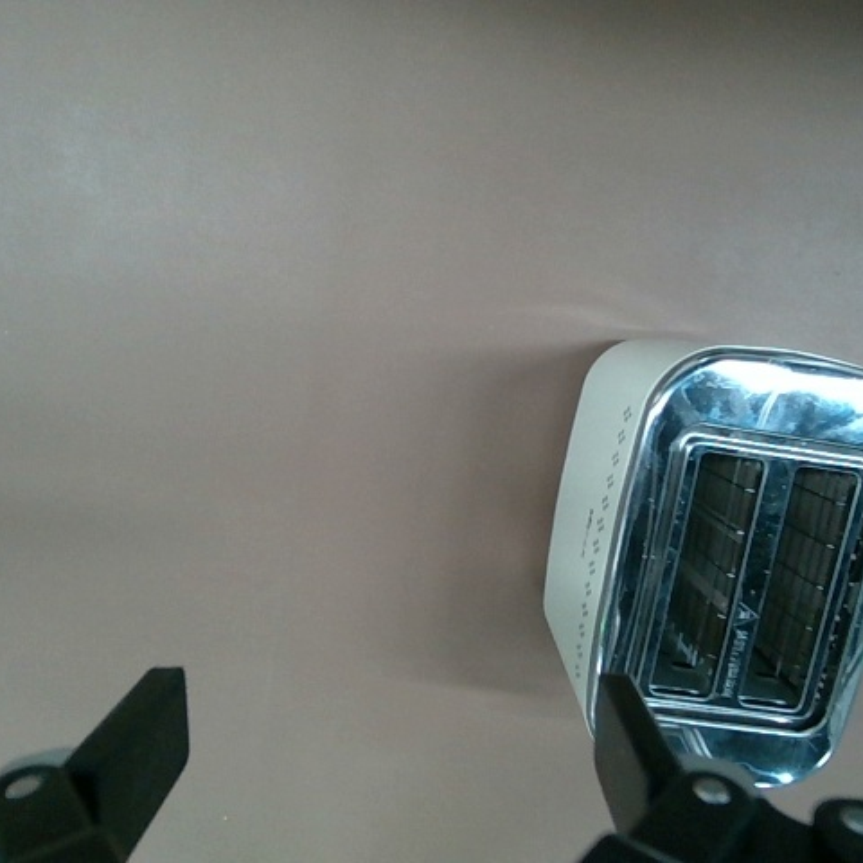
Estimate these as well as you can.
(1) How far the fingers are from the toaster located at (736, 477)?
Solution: 277 mm
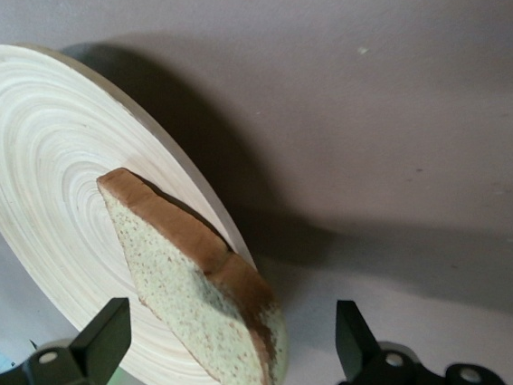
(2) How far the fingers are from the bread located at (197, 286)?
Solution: 21 mm
